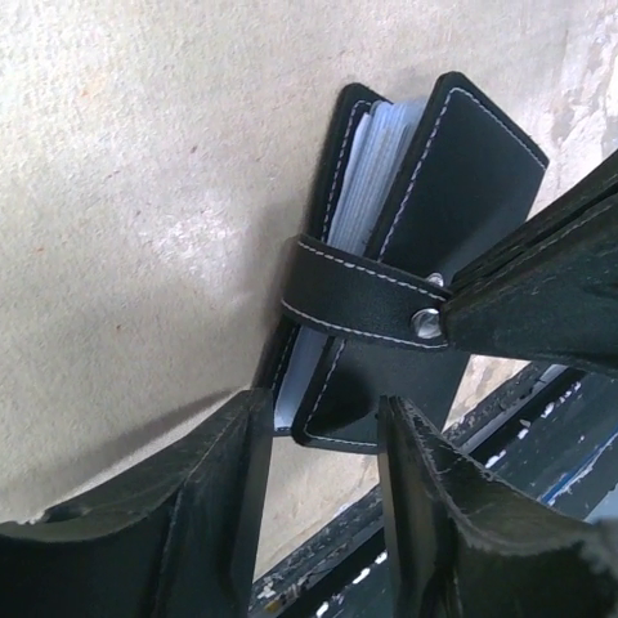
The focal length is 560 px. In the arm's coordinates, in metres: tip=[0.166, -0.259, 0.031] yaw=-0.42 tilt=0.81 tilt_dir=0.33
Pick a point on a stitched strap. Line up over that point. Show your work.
Stitched strap: at (354, 296)
Going straight down, the gripper lands at: (307, 393)
Error right in the picture ≈ 0.004 m
Error up in the picture ≈ 0.030 m
Picture right, in the arm's axes = (cos(yaw), sin(yaw)) = (cos(-0.42), sin(-0.42)) = (0.913, -0.408)
Picture up, in the arm's axes = (-sin(yaw), cos(yaw)) = (0.408, 0.913)
Move = error right · picture right + error up · picture up = 0.004 · (0.913, -0.408) + 0.030 · (0.408, 0.913) = (0.016, 0.026) m
Target = tip + move = (0.166, -0.259) + (0.016, 0.026) = (0.182, -0.233) m
Distance to move = √(0.016² + 0.026²) = 0.031 m
Lined up before moving (within 0.02 m)? 0.031 ≥ 0.02, so no
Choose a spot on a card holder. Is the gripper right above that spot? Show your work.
Card holder: at (464, 189)
Going straight down, the gripper lands at: (307, 393)
Error right in the picture ≈ 0.044 m
Error up in the picture ≈ 0.054 m
Picture right, in the arm's axes = (cos(yaw), sin(yaw)) = (cos(-0.42), sin(-0.42)) = (0.913, -0.408)
Picture up, in the arm's axes = (-sin(yaw), cos(yaw)) = (0.408, 0.913)
Move = error right · picture right + error up · picture up = 0.044 · (0.913, -0.408) + 0.054 · (0.408, 0.913) = (0.062, 0.031) m
Target = tip + move = (0.166, -0.259) + (0.062, 0.031) = (0.228, -0.228) m
Distance to move = √(0.062² + 0.031²) = 0.069 m
Lined up (within 0.02 m)? 0.069 ≥ 0.02, so no
